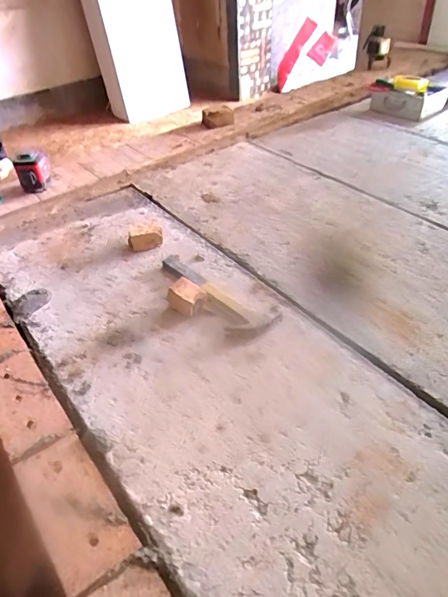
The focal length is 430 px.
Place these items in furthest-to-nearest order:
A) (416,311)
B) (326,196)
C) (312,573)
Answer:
(326,196) > (416,311) > (312,573)

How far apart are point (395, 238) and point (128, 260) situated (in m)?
0.70

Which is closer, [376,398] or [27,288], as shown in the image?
[376,398]

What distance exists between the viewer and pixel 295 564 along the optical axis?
581 mm

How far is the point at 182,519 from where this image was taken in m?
0.63

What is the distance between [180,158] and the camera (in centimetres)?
165.1

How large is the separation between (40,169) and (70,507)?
1098mm

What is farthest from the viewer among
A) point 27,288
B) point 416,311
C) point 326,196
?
point 326,196

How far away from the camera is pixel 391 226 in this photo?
1.20 meters

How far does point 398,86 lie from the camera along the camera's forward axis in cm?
176.6

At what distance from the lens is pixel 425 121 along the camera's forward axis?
5.597 ft

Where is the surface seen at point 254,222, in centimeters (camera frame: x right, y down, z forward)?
(8.6, -21.8, 123.6)

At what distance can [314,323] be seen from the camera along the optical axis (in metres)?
0.94

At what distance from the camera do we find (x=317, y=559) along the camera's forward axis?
1.918 ft

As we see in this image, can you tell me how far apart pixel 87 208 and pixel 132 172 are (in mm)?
258

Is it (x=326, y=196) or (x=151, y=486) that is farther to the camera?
(x=326, y=196)

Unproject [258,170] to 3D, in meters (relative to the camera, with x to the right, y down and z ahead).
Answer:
(0.119, -0.447, 1.504)

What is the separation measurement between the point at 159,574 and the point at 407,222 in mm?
1043

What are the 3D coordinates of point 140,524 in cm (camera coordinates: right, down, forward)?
(-12.2, 33.0, 62.8)

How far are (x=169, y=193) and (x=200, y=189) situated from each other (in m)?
0.10

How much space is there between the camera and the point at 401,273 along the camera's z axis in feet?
3.42

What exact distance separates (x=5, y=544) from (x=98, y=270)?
84.6cm
